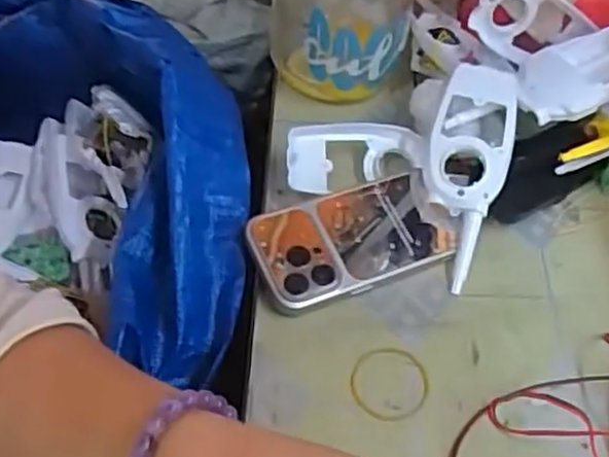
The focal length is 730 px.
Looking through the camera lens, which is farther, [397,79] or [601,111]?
[397,79]

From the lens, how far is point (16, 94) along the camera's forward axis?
69.3 centimetres

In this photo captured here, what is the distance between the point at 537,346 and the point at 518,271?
6.1 cm

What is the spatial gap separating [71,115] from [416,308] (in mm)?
342

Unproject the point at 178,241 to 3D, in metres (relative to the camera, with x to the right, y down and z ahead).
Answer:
(-0.082, 0.008, 0.485)

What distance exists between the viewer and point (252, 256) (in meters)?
0.485

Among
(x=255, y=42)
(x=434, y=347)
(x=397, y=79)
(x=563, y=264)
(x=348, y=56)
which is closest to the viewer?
(x=434, y=347)

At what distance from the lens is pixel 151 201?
52.1cm

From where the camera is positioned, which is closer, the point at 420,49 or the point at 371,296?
the point at 371,296

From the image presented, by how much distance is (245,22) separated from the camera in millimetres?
732

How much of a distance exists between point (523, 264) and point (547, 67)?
0.151 metres

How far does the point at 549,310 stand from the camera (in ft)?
1.597

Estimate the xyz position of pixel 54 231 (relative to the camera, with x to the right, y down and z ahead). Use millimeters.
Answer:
(-195, 2, 587)

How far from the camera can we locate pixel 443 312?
18.97 inches

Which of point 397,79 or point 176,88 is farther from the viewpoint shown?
point 397,79

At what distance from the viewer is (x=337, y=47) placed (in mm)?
570

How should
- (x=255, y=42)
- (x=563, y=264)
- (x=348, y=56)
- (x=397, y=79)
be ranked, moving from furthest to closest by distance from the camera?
(x=255, y=42) → (x=397, y=79) → (x=348, y=56) → (x=563, y=264)

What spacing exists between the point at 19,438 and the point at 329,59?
1.160ft

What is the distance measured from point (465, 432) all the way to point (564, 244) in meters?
0.169

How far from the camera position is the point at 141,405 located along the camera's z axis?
33.3 cm

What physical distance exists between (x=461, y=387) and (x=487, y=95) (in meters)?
0.210

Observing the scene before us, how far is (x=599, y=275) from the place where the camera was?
0.507 metres

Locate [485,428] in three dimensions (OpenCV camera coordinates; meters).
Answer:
(0.110, 0.122, 0.439)
